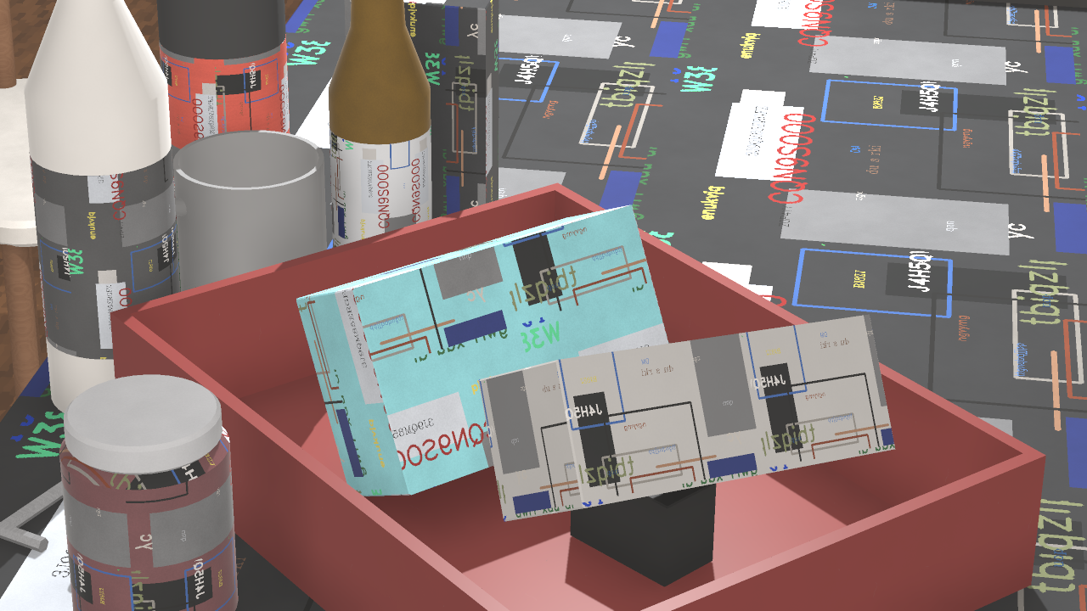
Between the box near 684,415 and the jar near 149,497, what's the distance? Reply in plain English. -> Taking depth into account, the box near 684,415 and the jar near 149,497 are 0.8ft apart.
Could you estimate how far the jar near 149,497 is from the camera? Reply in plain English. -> From the lens, the jar near 149,497 is about 3.8ft away.
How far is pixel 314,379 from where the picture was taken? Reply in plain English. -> Looking through the camera, pixel 314,379 is about 4.7ft away.
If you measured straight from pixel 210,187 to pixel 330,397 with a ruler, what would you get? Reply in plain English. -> From pixel 210,187 to pixel 330,397 it is 0.6ft.
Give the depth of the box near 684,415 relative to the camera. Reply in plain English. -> The box near 684,415 appears at a camera distance of 3.8ft.
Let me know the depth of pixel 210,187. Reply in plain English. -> The z-distance from the camera to pixel 210,187 is 4.7ft.
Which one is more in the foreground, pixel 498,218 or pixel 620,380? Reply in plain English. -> Of the two, pixel 498,218 and pixel 620,380, the one nearest the camera is pixel 620,380.
